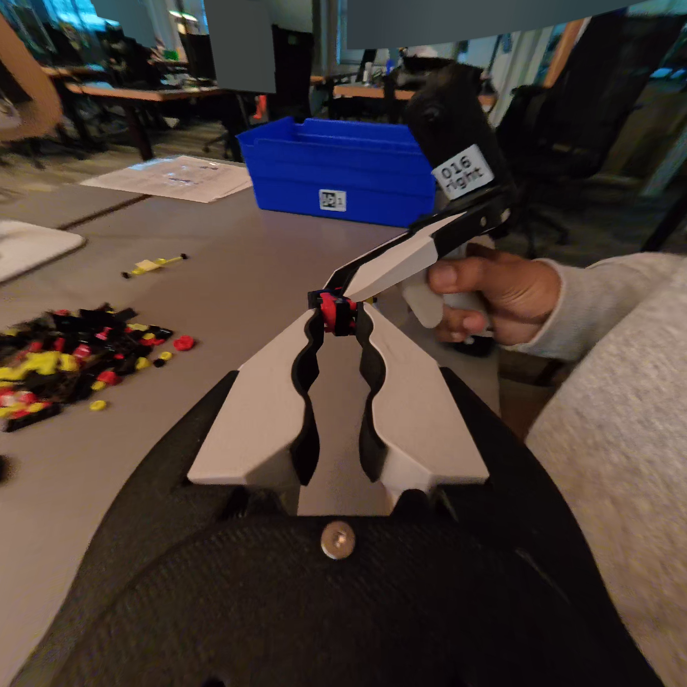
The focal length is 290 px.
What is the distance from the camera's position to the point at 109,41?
5.664ft

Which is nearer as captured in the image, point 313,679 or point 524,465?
point 313,679

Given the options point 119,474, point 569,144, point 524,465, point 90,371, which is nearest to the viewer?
point 524,465

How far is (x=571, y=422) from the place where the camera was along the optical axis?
180 millimetres

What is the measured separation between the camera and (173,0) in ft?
12.878

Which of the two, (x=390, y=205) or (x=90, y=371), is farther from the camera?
(x=390, y=205)

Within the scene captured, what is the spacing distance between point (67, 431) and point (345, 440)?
0.625 ft

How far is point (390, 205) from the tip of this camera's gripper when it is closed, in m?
0.346

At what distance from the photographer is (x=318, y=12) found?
4691 mm

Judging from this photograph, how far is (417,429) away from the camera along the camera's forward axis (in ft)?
0.246

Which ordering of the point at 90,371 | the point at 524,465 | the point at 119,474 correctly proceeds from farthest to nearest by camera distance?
1. the point at 90,371
2. the point at 119,474
3. the point at 524,465

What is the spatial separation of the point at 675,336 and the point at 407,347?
177mm

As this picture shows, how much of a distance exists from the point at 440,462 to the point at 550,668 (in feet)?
0.109

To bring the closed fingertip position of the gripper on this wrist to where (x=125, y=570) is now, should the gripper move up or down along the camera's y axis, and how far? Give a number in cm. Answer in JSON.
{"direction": "down", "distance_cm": 5.3}

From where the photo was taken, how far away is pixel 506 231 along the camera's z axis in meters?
0.248

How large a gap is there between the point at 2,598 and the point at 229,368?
15.9cm

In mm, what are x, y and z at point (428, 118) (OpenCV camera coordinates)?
(61, -161, 206)

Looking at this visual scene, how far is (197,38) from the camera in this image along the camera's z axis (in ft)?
7.526

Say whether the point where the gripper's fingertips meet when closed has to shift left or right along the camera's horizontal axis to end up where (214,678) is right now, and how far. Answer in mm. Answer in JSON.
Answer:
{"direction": "left", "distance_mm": 17}

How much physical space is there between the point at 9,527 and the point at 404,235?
29.3cm

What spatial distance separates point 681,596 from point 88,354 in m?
0.370

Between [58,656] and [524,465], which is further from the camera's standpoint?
[524,465]

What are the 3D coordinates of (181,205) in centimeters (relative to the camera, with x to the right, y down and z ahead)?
(-27.4, -23.5, 48.9)

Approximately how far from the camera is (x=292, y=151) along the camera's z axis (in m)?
0.407

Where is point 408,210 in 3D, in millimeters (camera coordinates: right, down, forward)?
(97, -199, 431)

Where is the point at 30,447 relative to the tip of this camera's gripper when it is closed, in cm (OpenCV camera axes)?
(-20.4, 8.2, 3.5)

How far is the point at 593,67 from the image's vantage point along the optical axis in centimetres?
159.3
